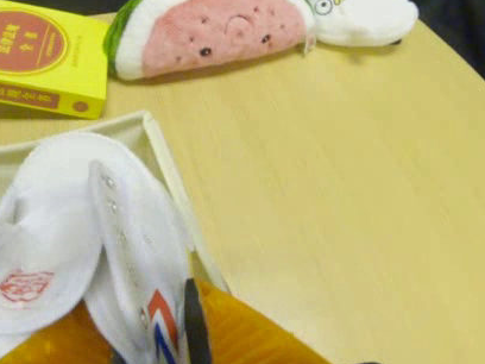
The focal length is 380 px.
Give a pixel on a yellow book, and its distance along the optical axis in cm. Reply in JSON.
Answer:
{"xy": [3, 52], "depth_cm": 35.1}

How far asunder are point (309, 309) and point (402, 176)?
22.4cm

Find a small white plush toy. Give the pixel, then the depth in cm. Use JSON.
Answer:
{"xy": [365, 5], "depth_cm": 51.4}

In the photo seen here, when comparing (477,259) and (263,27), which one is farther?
(263,27)

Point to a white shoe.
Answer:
(80, 242)

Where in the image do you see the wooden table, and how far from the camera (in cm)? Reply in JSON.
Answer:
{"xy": [377, 194], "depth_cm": 42.9}

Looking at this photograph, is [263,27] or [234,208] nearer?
[234,208]

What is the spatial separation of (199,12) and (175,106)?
0.450 ft

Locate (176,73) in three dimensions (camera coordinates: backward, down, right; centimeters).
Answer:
(-49.8, -16.9, -8.8)

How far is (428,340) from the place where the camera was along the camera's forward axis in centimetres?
32.8

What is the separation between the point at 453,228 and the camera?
413mm

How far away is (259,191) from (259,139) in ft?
0.27

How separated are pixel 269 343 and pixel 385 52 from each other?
648mm

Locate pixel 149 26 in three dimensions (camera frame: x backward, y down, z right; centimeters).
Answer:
(-40.4, -20.7, -10.6)

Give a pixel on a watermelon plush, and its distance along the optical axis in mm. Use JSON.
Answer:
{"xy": [212, 20], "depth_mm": 423}

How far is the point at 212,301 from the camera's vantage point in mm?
131

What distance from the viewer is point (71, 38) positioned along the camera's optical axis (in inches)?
16.58

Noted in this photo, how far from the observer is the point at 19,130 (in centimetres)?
39.4

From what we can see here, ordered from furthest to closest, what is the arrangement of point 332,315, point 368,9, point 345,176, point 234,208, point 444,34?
point 444,34 → point 368,9 → point 345,176 → point 234,208 → point 332,315

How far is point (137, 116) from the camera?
0.23 meters

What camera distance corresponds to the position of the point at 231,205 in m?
0.39

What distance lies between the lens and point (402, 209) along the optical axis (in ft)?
1.38
